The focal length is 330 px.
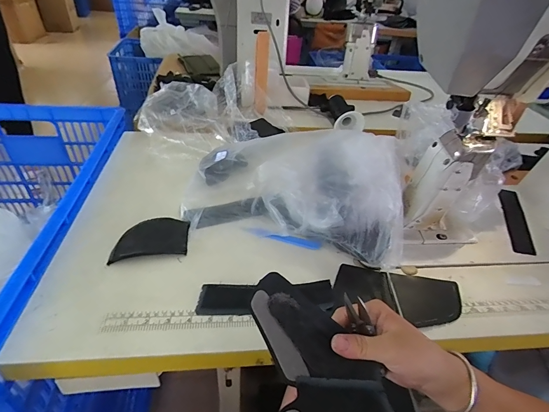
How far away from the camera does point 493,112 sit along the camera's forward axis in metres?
0.425

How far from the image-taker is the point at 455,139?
0.436 meters

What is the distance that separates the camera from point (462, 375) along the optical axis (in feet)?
0.989

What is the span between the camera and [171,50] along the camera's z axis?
158.1 centimetres

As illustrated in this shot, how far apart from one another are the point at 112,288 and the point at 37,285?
95mm

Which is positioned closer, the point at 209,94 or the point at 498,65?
the point at 498,65

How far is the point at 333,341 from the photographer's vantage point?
290mm

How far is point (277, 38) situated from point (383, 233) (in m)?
0.720

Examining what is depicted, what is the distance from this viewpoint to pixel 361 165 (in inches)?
18.46

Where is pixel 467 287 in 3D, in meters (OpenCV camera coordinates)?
(0.280, 0.119, 0.474)

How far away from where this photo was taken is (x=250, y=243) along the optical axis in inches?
20.25

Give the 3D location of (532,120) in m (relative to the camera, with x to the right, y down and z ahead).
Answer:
(0.663, -0.221, 0.838)

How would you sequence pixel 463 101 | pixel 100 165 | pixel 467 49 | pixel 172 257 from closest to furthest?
1. pixel 467 49
2. pixel 463 101
3. pixel 172 257
4. pixel 100 165

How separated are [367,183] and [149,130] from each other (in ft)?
1.544

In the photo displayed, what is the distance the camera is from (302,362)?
283mm

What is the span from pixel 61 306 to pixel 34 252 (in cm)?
8.9

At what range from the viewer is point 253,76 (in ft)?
2.635

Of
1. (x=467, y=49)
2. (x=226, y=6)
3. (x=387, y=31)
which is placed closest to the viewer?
(x=467, y=49)

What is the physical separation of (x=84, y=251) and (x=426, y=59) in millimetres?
524

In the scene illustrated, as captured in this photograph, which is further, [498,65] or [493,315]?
[493,315]

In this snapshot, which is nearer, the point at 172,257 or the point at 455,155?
the point at 455,155

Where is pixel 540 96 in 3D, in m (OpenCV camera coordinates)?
(0.290, -0.119, 0.355)

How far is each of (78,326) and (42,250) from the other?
13.0 centimetres
